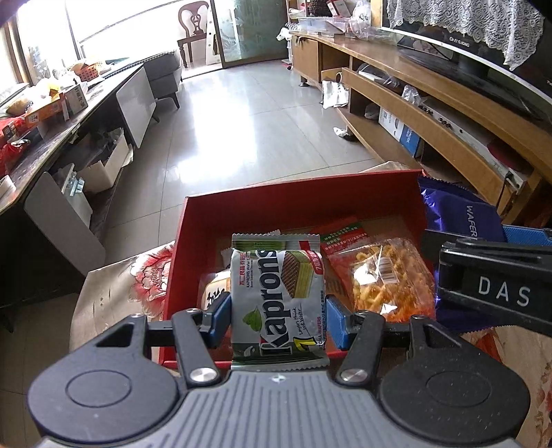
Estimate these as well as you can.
measured depth of the flowered cloth at column 114, row 286: 11 in.
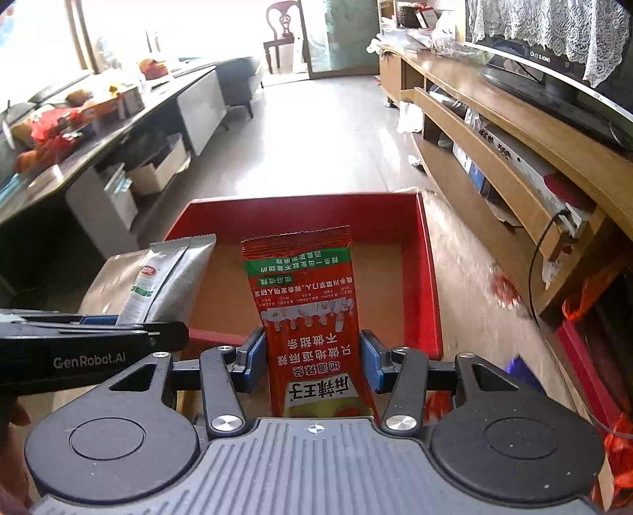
measured depth of the surface at column 223, row 382: 3 in.
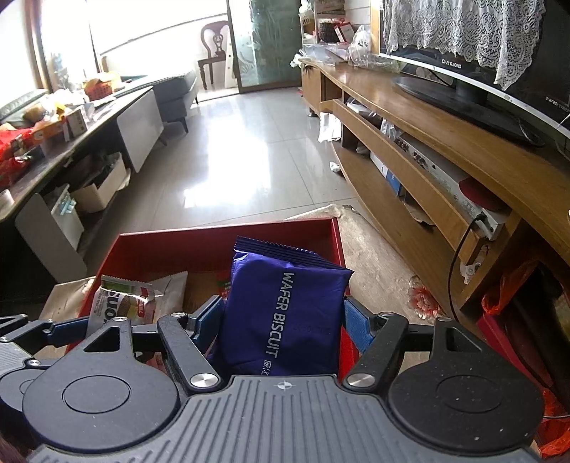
measured depth of the purple wafer biscuit pack at column 285, row 310: 5 in.
